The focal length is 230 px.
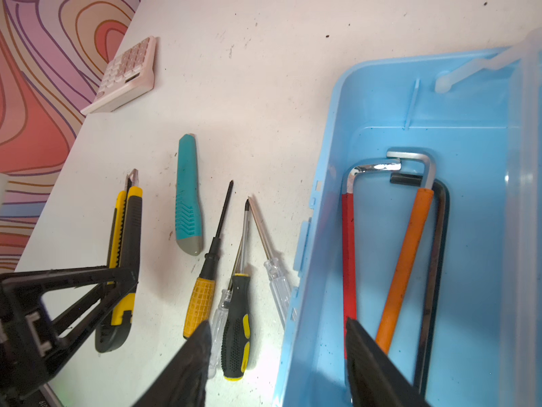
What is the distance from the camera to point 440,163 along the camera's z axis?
0.192 m

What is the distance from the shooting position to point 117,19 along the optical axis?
52.1 centimetres

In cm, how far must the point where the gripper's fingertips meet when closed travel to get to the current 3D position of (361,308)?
12.5

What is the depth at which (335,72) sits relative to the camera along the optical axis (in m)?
0.259

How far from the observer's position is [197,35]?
0.383m

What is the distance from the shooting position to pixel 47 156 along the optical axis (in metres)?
0.473

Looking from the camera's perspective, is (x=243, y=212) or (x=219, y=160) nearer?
(x=243, y=212)

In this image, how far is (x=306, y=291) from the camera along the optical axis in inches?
5.84

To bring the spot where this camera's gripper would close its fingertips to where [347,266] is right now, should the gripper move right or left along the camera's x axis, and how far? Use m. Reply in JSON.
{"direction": "right", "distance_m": 0.064}

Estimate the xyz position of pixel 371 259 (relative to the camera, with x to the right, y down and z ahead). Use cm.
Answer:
(8.7, 4.6, 19.5)

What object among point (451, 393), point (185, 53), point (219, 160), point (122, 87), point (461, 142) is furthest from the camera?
point (185, 53)

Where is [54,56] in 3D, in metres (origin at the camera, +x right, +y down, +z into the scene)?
(-0.421, -0.269, 0.448)

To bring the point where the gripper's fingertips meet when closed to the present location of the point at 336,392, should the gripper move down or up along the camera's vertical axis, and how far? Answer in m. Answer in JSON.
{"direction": "down", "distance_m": 0.091}

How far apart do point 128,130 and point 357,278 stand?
41.2 cm

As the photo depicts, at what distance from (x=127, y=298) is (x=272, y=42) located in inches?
12.98

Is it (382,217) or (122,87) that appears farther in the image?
(122,87)

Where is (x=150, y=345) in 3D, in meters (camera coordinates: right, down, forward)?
(-0.138, 0.152, 0.264)

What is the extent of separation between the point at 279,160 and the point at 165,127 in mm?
208

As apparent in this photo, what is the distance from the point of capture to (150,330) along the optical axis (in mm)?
269

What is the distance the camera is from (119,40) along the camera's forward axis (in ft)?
1.749

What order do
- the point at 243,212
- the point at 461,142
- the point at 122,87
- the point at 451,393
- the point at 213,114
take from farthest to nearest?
the point at 122,87
the point at 213,114
the point at 243,212
the point at 461,142
the point at 451,393

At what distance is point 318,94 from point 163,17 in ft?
1.274

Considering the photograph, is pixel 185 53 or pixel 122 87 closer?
pixel 122 87

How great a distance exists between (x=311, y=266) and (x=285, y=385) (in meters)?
0.066

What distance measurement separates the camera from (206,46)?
36.5cm

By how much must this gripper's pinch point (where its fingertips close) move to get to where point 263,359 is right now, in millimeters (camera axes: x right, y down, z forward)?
(-7, 86, 118)

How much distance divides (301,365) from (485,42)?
0.999ft
